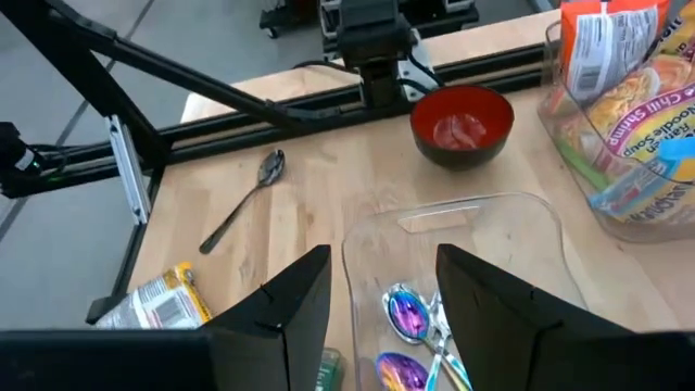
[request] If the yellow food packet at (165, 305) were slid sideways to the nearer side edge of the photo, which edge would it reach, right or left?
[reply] left
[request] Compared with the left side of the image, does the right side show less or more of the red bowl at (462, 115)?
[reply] more
